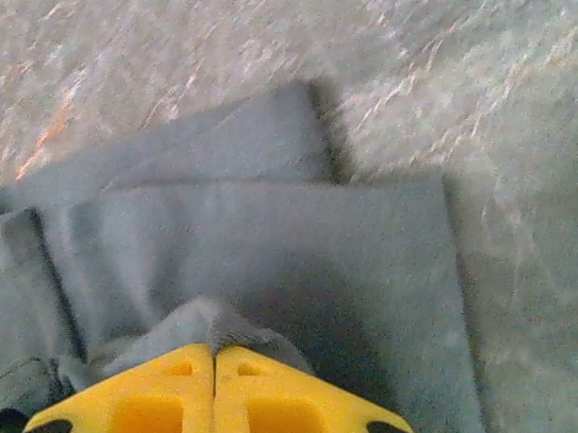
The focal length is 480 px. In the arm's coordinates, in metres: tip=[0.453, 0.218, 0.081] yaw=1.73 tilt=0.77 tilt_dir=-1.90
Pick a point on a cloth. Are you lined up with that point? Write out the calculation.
Cloth: pixel (217, 209)
Going straight down, the gripper lands at: (338, 298)
Offset right in the image ~ -0.042 m
Offset up in the image ~ 0.021 m
Image right, in the arm's axes = (cos(yaw), sin(yaw)) = (cos(1.73), sin(1.73)) = (-0.159, 0.987)
Image up, in the arm's axes = (-sin(yaw), cos(yaw)) = (-0.987, -0.159)
Move = offset right * image right + offset up * image up = -0.042 * (-0.159, 0.987) + 0.021 * (-0.987, -0.159) = (-0.014, -0.045) m
New position = tip + move = (0.453, 0.218) + (-0.014, -0.045) = (0.439, 0.173) m
Distance to move = sqrt((-0.014)**2 + (-0.045)**2) = 0.047 m
Lined up (within 0.02 m)? 0.047 >= 0.02, so no
